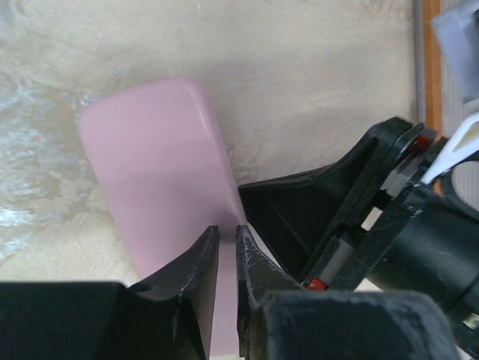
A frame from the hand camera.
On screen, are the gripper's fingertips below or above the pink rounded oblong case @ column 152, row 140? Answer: Below.
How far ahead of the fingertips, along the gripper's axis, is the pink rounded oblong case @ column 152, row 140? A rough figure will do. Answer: 3 centimetres.
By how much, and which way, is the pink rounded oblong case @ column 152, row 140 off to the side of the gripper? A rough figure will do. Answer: Left 4 centimetres.
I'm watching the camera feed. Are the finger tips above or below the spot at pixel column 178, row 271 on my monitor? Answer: Above.
